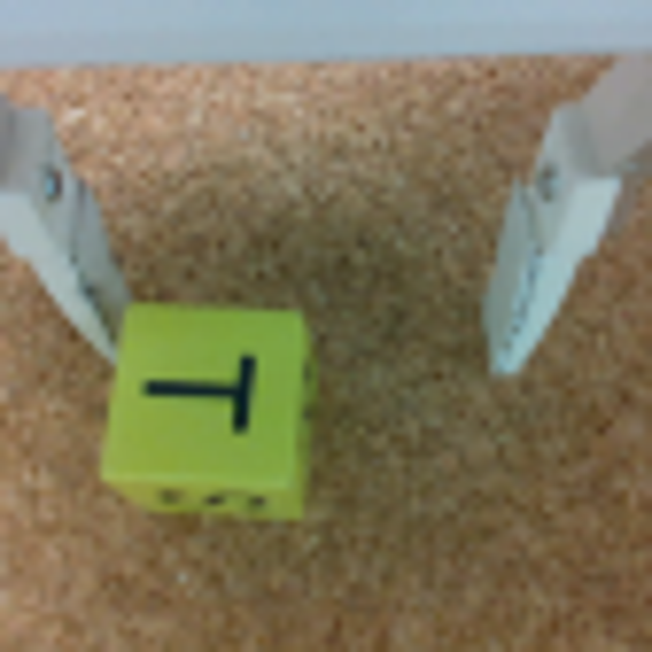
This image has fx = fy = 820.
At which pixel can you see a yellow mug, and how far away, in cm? I'd need a view that shows the yellow mug, and this one doesn't.
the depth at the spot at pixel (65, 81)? The image puts the spot at pixel (65, 81) at a depth of 21.5 centimeters.
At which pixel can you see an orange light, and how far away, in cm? No orange light in view, so I can't say.
